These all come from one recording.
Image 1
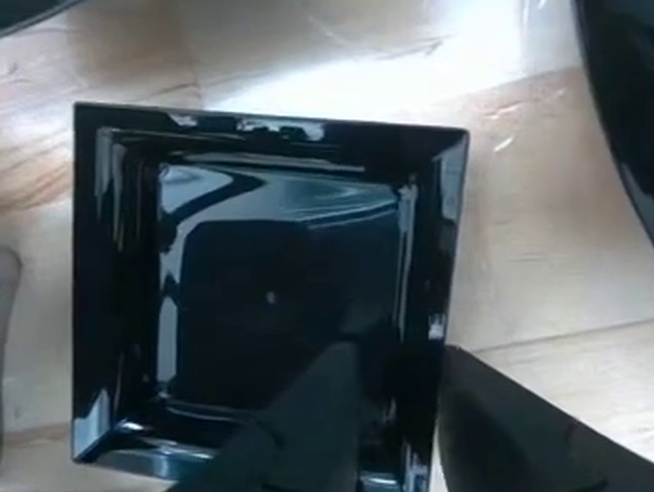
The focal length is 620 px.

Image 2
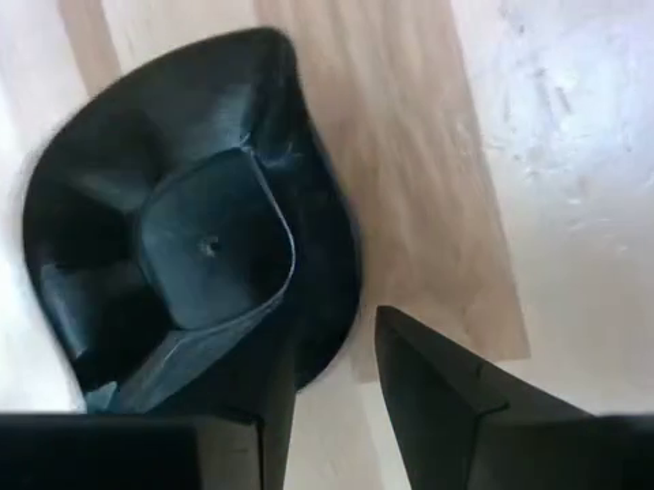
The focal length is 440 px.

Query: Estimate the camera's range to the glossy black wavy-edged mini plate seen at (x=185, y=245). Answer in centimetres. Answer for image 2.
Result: 11.7
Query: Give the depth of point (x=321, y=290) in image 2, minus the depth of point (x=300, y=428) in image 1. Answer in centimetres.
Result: 4.4
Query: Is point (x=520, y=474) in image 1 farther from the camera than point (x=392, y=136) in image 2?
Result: no
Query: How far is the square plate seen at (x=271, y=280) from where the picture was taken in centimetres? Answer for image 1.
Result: 10.9
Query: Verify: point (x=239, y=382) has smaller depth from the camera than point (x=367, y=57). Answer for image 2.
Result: yes
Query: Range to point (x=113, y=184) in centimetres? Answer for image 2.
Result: 11.8
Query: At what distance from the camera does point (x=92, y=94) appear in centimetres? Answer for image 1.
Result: 11.4
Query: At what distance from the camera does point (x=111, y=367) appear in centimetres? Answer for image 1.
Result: 11.0
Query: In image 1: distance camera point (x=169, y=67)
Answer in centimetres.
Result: 11.0
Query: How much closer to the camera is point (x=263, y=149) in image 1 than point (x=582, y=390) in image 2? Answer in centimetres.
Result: 2.2
